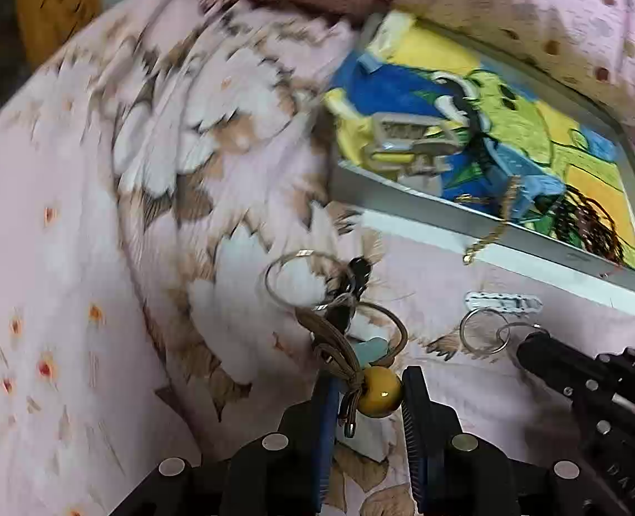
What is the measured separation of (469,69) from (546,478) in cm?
37.2

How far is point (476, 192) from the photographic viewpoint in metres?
0.225

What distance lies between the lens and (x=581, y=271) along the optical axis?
208 mm

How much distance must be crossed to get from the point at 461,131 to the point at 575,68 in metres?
0.167

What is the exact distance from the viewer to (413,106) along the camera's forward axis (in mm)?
259

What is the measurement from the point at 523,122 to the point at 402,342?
10.64 inches

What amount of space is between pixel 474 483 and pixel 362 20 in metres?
0.392

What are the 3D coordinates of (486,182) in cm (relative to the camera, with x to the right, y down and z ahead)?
(11.9, -5.7, 22.0)

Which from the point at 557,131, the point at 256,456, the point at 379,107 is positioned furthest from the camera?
the point at 557,131

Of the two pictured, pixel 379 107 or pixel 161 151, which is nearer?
pixel 161 151

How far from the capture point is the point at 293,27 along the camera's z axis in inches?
11.84

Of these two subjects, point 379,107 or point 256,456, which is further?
point 379,107

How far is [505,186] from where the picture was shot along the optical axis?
198mm

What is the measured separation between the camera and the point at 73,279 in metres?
0.145

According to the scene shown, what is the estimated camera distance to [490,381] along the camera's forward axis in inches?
6.30

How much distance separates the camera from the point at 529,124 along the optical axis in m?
0.282

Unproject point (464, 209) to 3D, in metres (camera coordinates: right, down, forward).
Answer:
(0.083, -0.029, 0.182)

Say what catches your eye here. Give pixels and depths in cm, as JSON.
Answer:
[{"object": "yellow bead", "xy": [382, 391], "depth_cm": 10.4}]
